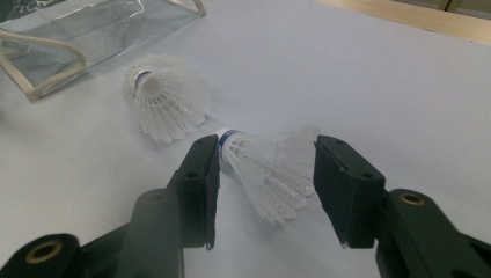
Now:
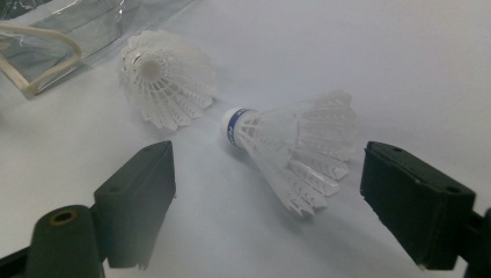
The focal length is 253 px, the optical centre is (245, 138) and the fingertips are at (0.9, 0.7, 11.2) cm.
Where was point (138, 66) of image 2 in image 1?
[142, 83]
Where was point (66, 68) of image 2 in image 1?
[70, 76]
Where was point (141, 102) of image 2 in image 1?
[142, 116]
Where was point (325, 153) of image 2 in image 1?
[299, 173]
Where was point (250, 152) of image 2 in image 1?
[235, 168]
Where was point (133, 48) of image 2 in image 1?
[139, 68]
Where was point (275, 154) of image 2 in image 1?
[256, 171]
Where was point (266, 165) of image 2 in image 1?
[248, 179]
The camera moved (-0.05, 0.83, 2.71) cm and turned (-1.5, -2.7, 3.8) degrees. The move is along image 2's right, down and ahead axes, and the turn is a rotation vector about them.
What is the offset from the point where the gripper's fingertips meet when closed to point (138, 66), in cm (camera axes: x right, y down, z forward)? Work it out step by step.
Match in image 1: (142, 83)
Lens distortion: small
Corrected for the turn = (142, 83) rotated by (1.5, 2.7, -3.8) degrees = (152, 84)
Disparity in y = 84 - 66 = 18 px
Pixels from centre = 84 - 138 = -54 px
Depth = (focal length × move down - pixels from centre × move ahead) / disparity = (253 × 0.83 - (-54) × 2.71) / 18 = (209.99 - (-146.34)) / 18 = 356.33 / 18 = 19.8 cm
Right of the camera = (x - centre x) × depth / focal length = (138 - 245) × 19.8 / 253 = -8.4 cm
Down from the camera = (y - centre y) × depth / focal length = (66 - 138) × 19.8 / 253 = -5.6 cm
Offset = (right, down, depth) - fingertips = (-8.4, -5.6, 19.8) - (0.9, 0.7, 11.2) = (-9.3, -6.3, 8.6) cm
Between the fingers? no
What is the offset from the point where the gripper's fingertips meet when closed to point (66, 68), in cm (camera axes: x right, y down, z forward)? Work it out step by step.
Match in image 1: (70, 76)
Lens distortion: small
Corrected for the turn = (70, 76) rotated by (1.5, 2.7, -3.8) degrees = (82, 82)
Disparity in x = 82 - 66 = 16 px
Pixels from centre = 82 - 245 = -163 px
Depth = (focal length × move right - pixels from centre × move ahead) / disparity = (253 × (-0.05) - (-163) × 2.71) / 16 = (-12.65 - (-441.73)) / 16 = 429.08 / 16 = 26.8 cm
Right of the camera ≈ -19.2 cm
Down from the camera ≈ -7.5 cm
Offset = (right, down, depth) - fingertips = (-19.2, -7.5, 26.8) - (0.9, 0.7, 11.2) = (-20.1, -8.2, 15.6) cm
Between the fingers? no
